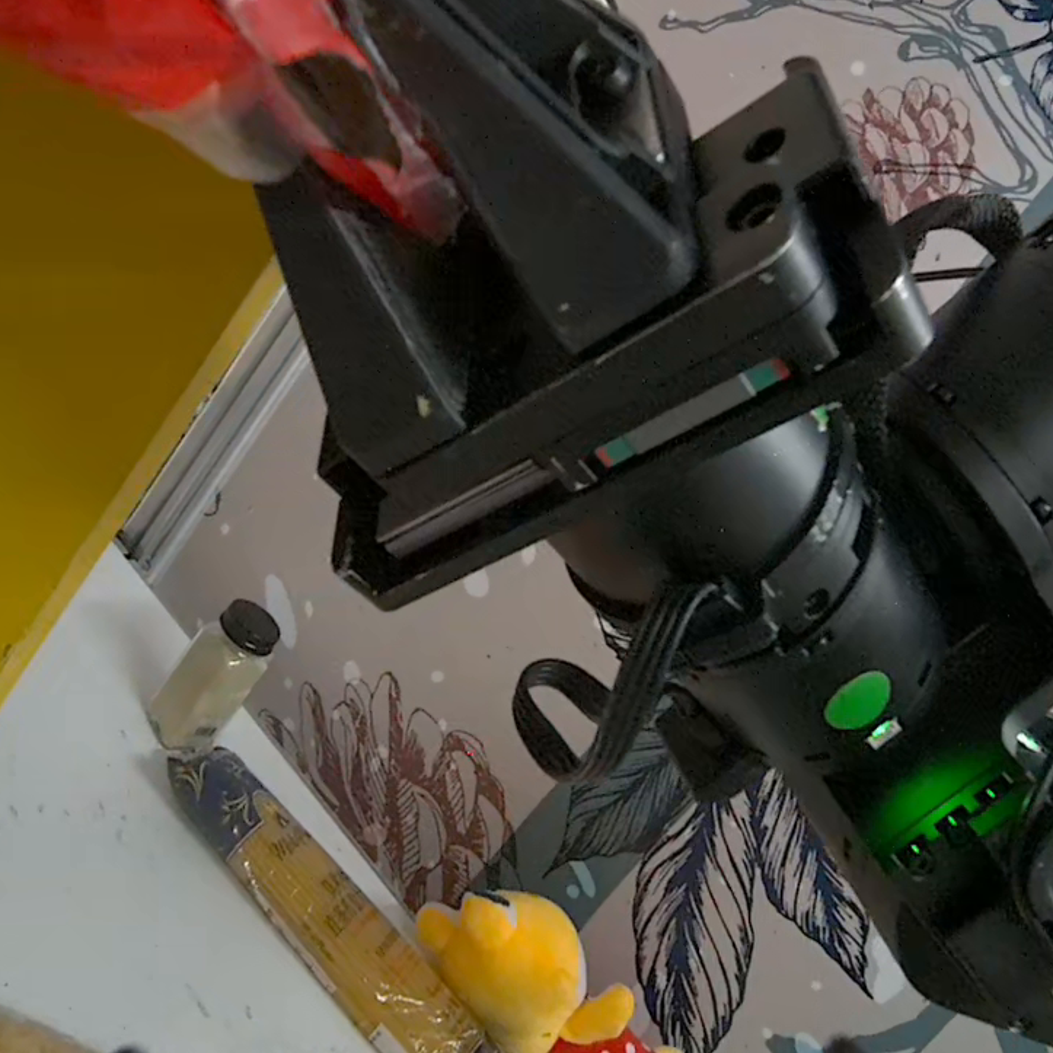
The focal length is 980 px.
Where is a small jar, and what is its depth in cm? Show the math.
Position in the image: (227, 656)
Edges: (166, 749), (260, 605)
Apparent size = sqrt((260 - 166)^2 + (749 - 605)^2) = 172 px
Real size ≈ 11.7 cm
Depth = focal length * real size / apparent size = 980 * 11.7 / 172 = 66.7 cm
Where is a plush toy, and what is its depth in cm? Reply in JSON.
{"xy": [500, 940], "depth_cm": 65.3}
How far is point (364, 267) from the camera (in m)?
0.139
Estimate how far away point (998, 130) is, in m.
0.658
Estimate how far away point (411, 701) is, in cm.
83.6
